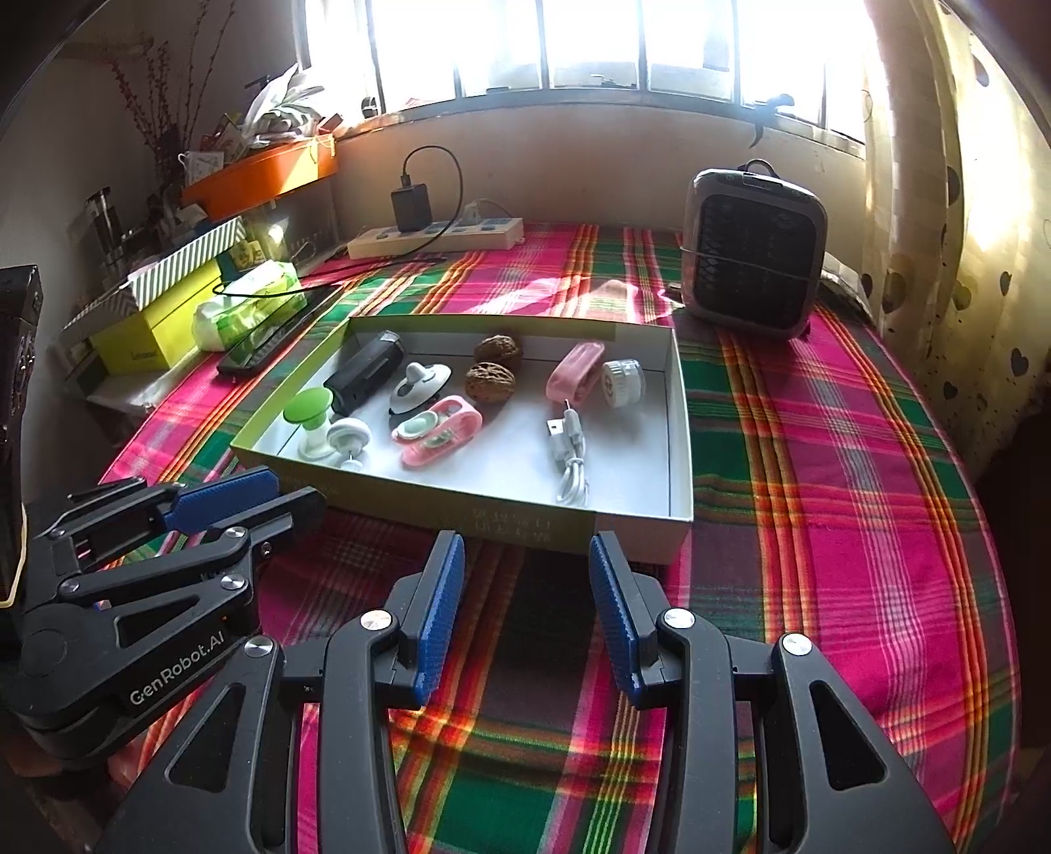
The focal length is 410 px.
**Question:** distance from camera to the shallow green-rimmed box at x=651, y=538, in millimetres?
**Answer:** 149 mm

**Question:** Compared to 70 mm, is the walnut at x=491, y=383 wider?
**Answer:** No

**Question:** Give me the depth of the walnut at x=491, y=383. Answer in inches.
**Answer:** 9.0 in

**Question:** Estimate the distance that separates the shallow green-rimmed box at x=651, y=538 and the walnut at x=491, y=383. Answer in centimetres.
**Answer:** 12.7 cm

